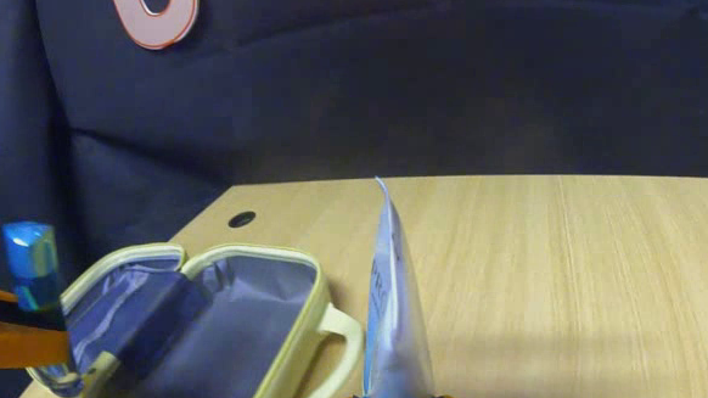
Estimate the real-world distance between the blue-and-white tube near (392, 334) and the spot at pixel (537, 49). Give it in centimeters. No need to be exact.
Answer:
Just about 47 cm.
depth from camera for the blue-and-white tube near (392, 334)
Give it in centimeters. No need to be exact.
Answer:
Depth: 11 cm.
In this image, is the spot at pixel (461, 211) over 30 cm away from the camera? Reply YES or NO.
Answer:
YES
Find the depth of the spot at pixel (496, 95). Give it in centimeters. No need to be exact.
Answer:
About 50 cm.
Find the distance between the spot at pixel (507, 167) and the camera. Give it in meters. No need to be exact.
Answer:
The camera is 0.57 m from the spot at pixel (507, 167).
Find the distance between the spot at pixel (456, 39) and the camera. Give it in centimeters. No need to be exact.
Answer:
Somewhere near 46 cm.
